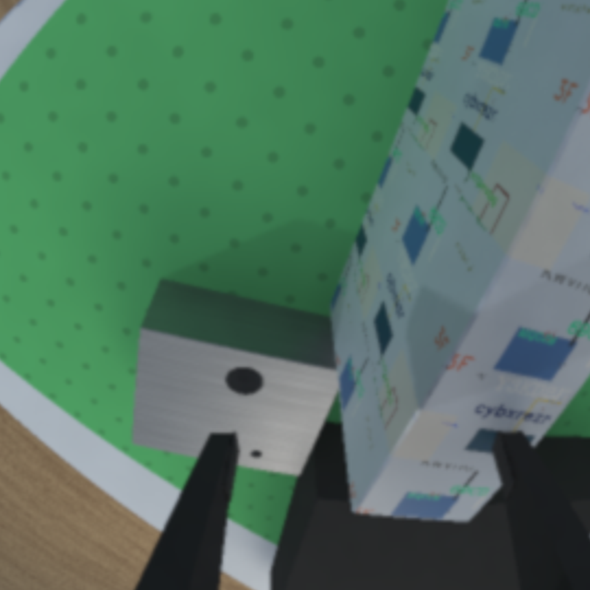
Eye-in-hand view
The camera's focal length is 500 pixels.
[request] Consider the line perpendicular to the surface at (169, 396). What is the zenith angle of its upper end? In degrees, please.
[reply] 0
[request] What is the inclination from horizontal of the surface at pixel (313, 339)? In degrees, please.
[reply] 90
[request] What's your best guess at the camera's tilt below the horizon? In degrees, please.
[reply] 57
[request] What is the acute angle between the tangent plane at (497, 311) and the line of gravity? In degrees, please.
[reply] 90
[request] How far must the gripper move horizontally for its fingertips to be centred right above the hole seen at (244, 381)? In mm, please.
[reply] 63
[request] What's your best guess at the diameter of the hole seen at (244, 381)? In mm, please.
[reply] 17
